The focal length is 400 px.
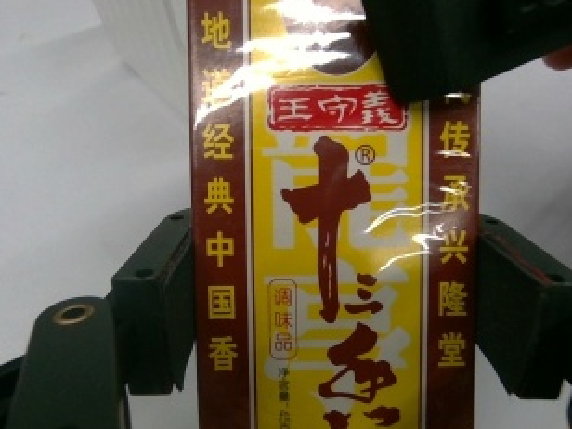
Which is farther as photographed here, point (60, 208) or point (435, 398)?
point (60, 208)

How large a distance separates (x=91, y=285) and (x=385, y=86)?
143 millimetres

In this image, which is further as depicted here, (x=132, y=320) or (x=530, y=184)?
(x=530, y=184)

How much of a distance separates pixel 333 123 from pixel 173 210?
0.130 metres

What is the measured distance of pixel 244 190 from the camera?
0.246ft

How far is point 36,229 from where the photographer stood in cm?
18.3

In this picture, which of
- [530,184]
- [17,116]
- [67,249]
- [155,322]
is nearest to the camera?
[155,322]

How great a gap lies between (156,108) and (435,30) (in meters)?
0.198

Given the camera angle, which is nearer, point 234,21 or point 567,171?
point 234,21

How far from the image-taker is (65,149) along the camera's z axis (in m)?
0.215

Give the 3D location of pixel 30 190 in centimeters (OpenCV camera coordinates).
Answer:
(-12.5, -1.2, 19.7)

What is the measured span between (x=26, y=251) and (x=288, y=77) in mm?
157

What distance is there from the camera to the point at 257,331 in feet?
0.250

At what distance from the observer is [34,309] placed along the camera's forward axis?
159 millimetres

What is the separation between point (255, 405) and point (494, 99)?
0.236 m

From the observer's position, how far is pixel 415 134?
2.92 inches

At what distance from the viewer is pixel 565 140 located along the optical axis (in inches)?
8.64

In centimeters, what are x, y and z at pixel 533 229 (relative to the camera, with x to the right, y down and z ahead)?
(11.3, 0.7, 18.2)

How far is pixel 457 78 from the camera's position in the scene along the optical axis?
0.070 meters

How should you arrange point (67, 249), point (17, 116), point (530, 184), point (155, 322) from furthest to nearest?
point (17, 116), point (530, 184), point (67, 249), point (155, 322)

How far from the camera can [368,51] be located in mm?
75

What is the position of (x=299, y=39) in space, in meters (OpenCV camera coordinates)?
(0.003, -0.032, 0.074)

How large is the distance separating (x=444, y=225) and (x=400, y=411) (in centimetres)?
3.7
